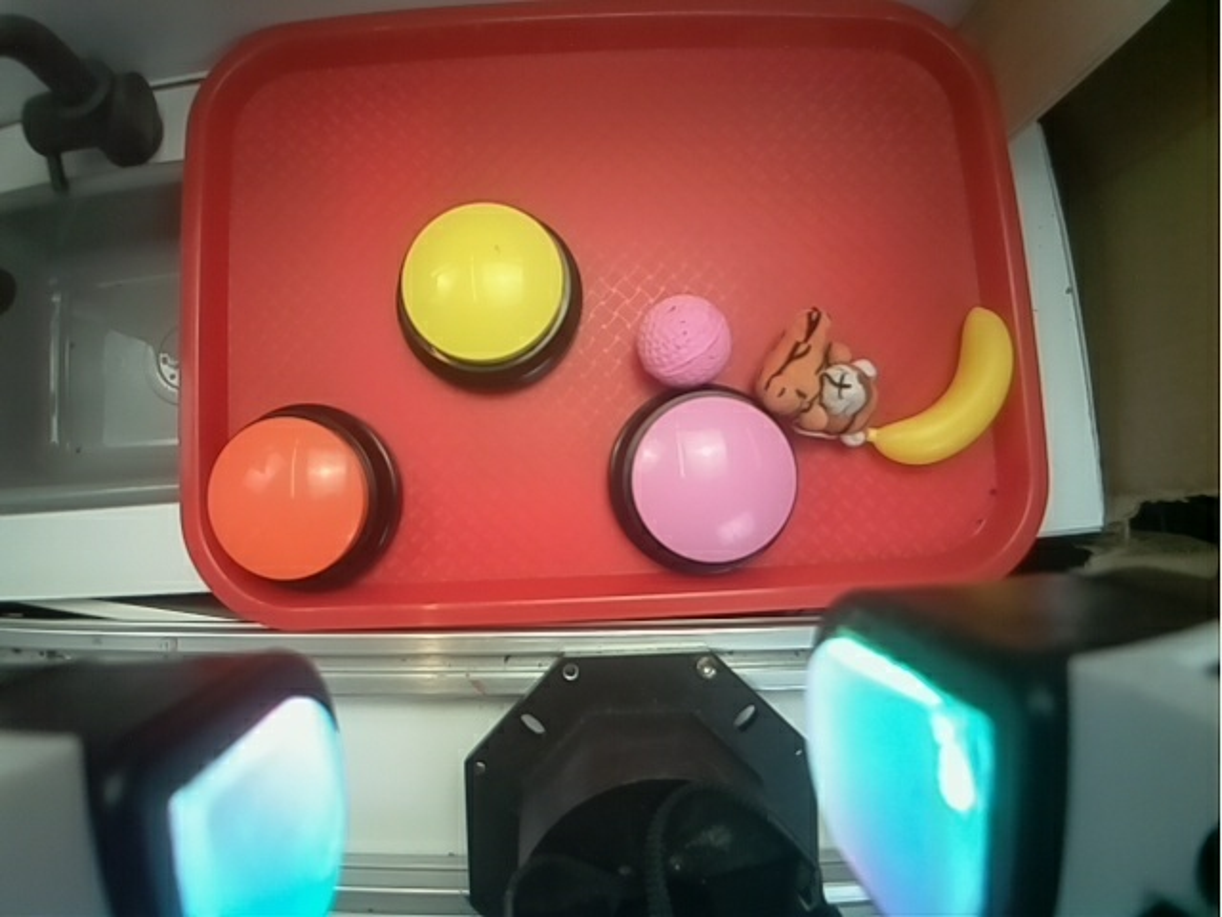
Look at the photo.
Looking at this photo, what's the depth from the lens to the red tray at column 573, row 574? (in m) 0.296
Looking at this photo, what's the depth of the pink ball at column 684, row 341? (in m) 0.267
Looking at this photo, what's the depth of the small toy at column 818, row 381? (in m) 0.274
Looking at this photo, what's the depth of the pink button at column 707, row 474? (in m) 0.267
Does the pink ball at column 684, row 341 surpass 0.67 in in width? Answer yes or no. yes
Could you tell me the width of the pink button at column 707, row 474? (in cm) 7.1
